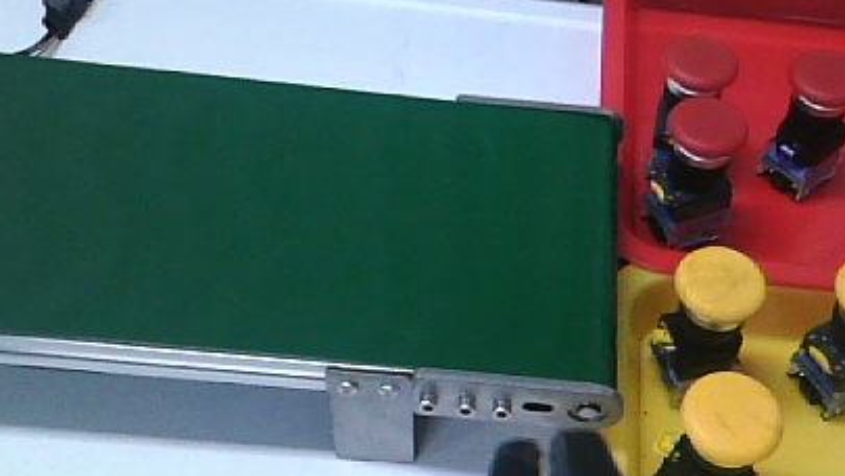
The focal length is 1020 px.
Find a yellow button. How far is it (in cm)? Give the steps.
Location: (729, 408)
Endpoints: (684, 430), (779, 407)
Size in the image = √((779 - 684)² + (430 - 407)²) = 98 px
True size ≈ 3.7 cm
Distance = focal length · true size / size in the image = 1020 · 3.7 / 98 = 38.5 cm
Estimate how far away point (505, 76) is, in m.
0.602
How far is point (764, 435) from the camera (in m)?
0.377
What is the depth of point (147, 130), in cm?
45.3
